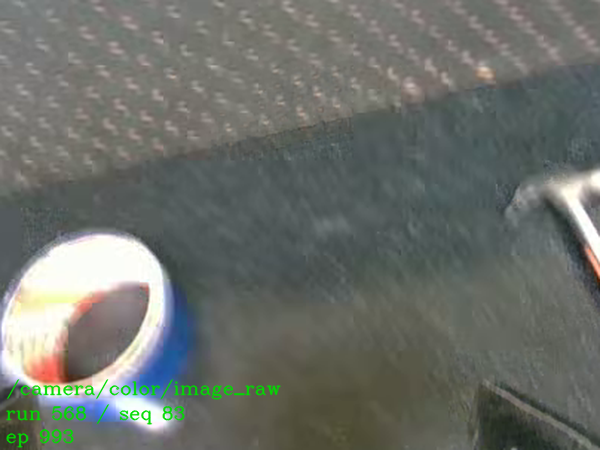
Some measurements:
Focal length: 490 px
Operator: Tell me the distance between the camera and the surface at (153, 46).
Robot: 28.7 cm.
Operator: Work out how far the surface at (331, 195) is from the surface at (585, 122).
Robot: Best guess: 17.1 cm.
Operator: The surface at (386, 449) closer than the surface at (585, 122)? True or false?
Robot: true
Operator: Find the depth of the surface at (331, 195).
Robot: It's 31.9 cm away.
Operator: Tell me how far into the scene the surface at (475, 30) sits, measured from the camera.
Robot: Depth: 32.7 cm.
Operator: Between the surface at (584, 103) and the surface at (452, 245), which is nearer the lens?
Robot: The surface at (452, 245) sits closer.
